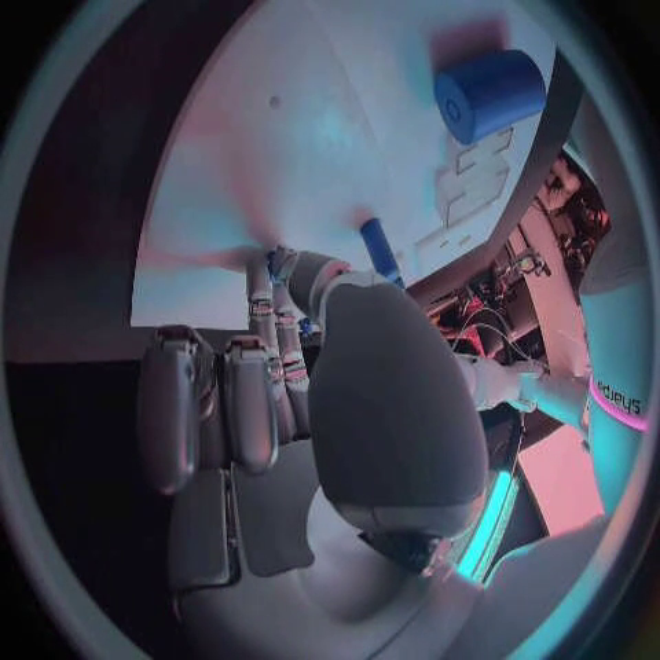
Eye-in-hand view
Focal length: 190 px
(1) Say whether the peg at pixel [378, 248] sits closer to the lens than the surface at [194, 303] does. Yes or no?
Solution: yes
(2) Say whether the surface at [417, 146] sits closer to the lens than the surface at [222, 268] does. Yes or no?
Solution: yes
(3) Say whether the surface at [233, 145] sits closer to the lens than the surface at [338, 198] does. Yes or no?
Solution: yes
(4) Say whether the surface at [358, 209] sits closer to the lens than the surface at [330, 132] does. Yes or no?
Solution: no
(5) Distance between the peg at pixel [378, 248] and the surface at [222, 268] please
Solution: 113 mm
